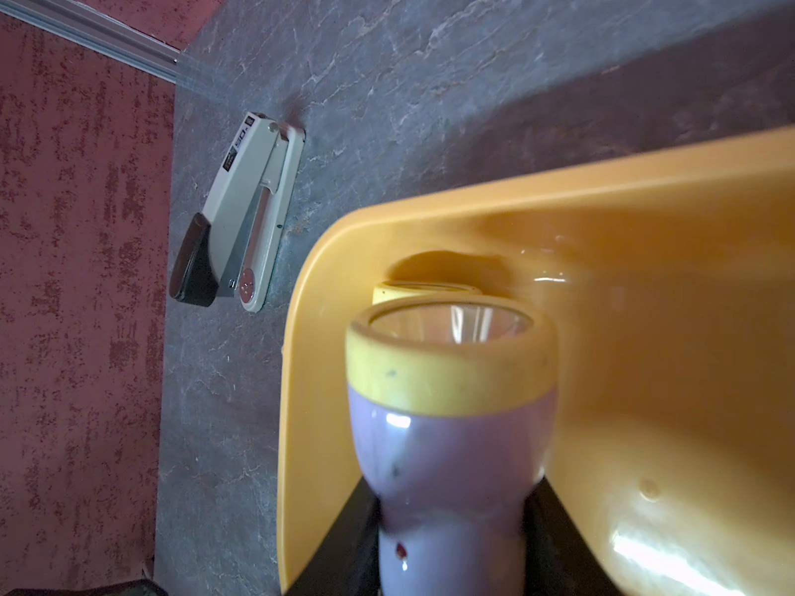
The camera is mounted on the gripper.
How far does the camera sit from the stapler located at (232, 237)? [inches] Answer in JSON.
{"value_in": 10.1}
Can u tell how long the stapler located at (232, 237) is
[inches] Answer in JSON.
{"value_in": 5.4}
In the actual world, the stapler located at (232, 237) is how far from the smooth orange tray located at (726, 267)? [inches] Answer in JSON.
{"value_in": 11.6}
